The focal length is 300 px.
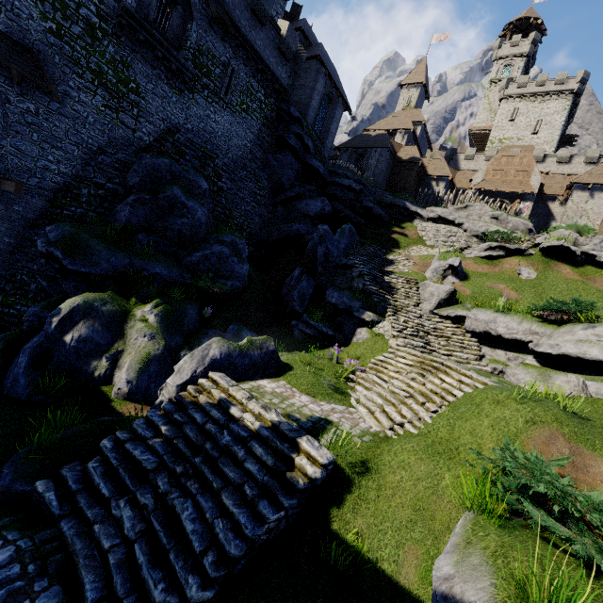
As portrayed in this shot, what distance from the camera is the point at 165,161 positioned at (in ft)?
52.3

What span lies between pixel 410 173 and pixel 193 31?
26489mm

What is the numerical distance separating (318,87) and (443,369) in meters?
27.3

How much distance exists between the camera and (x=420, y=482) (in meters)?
5.95

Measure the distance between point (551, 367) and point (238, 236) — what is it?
55.0 ft

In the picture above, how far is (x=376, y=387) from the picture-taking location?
9.89 metres

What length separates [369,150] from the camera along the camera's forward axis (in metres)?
35.7

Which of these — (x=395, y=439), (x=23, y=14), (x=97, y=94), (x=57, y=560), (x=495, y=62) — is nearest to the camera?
(x=57, y=560)

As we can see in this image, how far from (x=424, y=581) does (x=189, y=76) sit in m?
23.3

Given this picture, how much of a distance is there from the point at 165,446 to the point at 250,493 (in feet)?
7.32

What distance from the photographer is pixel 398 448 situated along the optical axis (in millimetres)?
6750

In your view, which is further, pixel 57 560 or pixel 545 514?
pixel 57 560

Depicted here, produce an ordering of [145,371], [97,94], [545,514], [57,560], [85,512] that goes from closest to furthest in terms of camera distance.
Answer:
[545,514] < [57,560] < [85,512] < [145,371] < [97,94]

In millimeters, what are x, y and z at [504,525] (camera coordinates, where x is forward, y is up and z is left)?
(4430, -3288, -2983)

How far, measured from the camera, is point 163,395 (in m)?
7.90

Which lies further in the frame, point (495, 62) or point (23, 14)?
point (495, 62)

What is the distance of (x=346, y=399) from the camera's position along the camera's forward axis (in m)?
9.47

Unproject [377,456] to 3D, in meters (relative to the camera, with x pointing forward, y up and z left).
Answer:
(6.66, -3.42, -1.68)

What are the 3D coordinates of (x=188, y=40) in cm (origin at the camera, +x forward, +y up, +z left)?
(1731, 1496, 647)

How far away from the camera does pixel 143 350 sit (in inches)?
429

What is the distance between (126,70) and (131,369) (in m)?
15.5

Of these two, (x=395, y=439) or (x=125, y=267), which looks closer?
(x=395, y=439)

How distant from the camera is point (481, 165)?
157ft
